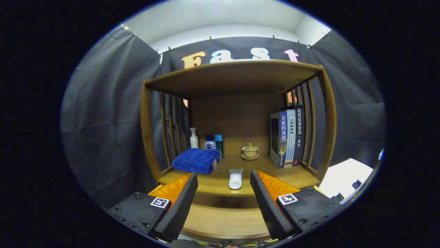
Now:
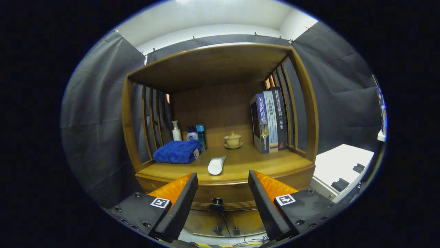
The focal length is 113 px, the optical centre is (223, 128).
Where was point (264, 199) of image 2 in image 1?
on the gripper
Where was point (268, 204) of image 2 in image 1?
on the gripper
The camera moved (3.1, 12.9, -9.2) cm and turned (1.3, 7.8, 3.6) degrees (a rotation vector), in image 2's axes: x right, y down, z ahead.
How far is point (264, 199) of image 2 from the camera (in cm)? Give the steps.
In image 1: it moves with the camera, so can't triangulate
Depth ≈ 7.3 cm
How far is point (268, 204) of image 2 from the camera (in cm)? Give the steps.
In image 1: it moves with the camera, so can't triangulate
Depth ≈ 6.4 cm
